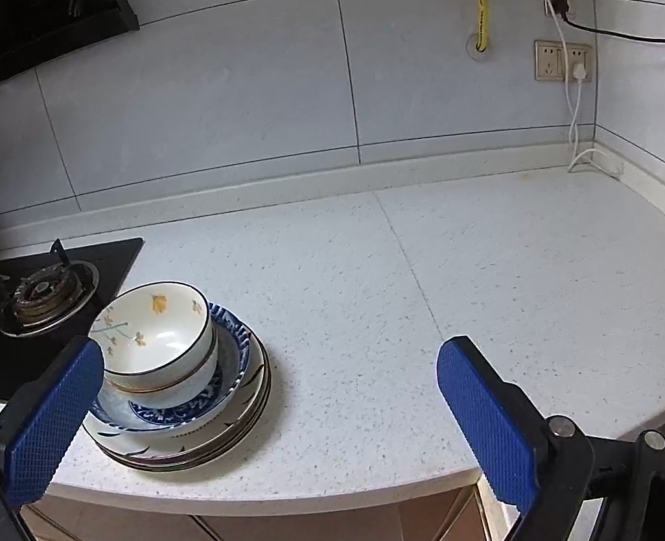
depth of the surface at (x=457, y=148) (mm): 739
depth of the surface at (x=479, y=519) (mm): 303
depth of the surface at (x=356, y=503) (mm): 311
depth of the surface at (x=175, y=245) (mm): 661
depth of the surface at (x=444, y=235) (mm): 599
